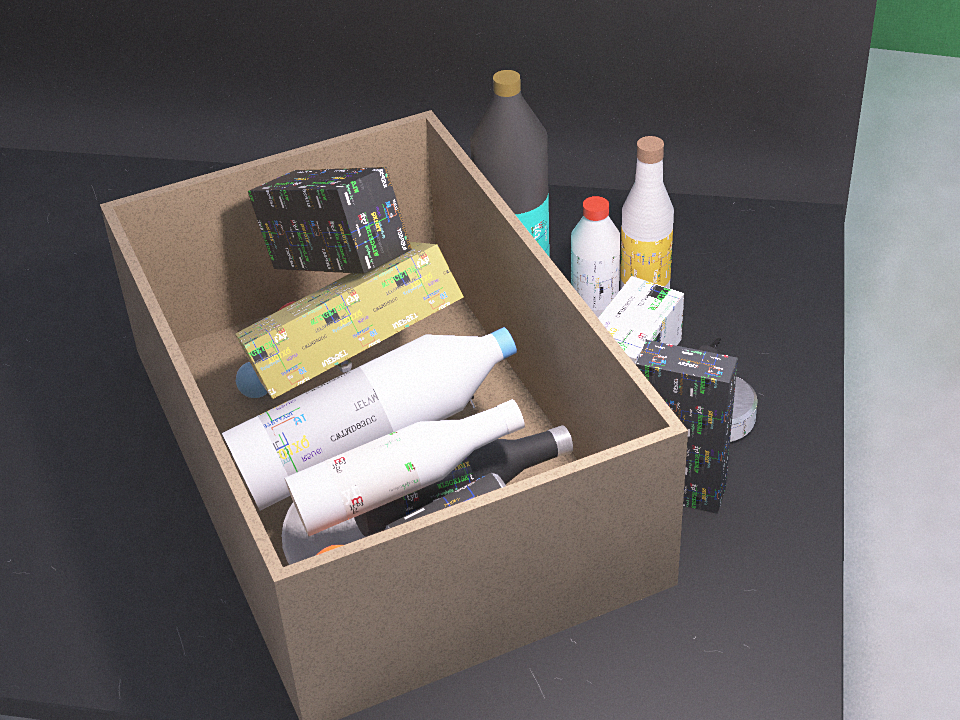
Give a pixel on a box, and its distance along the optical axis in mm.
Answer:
[330, 220], 1612 mm

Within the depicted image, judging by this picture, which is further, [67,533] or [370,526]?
[67,533]

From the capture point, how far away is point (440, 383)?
5.157 ft

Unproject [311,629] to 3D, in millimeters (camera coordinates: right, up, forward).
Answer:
(-148, -237, 1365)

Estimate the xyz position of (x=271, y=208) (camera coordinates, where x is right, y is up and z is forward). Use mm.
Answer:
(-227, 165, 1687)

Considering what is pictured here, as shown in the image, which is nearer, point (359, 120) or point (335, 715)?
point (335, 715)

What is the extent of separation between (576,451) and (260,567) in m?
0.448

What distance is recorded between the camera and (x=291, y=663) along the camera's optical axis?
1.382 metres

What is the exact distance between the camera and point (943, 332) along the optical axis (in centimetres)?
308.4

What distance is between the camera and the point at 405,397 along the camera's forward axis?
1.565 m

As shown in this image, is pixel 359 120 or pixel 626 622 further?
pixel 359 120

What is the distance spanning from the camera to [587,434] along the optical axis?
1640 millimetres

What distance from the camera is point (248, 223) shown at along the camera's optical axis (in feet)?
5.916

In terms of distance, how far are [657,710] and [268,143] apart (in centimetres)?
110.3

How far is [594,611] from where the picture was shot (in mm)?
1532

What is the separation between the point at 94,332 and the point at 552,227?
59.4 centimetres

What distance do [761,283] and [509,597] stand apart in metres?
0.638

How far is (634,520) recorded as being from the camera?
4.816ft
